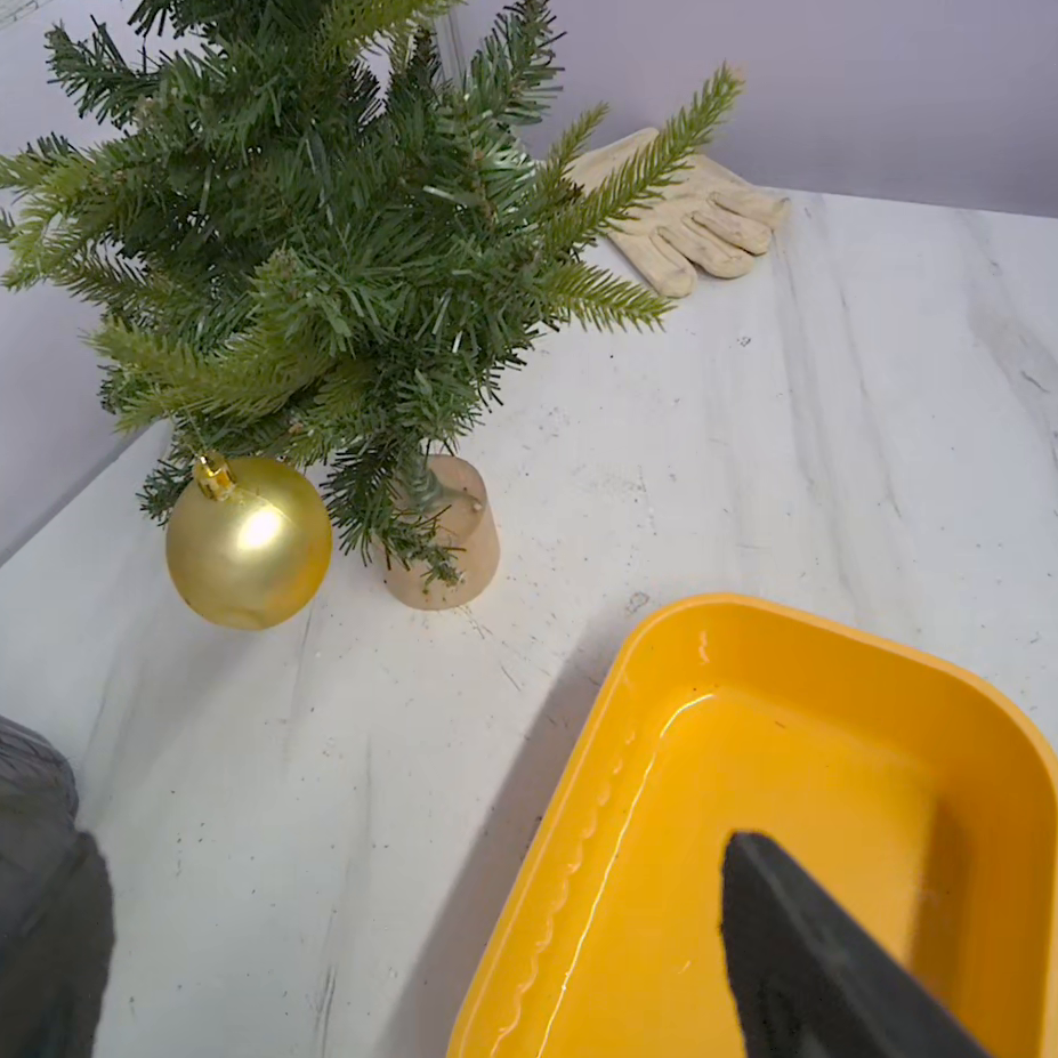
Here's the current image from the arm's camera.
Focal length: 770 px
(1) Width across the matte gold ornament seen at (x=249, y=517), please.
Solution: roughly 5.5cm
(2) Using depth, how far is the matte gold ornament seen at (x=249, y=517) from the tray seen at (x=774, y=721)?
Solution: Close to 27.6cm.
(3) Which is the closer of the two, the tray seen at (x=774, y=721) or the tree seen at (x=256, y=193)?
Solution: The tree is in front.
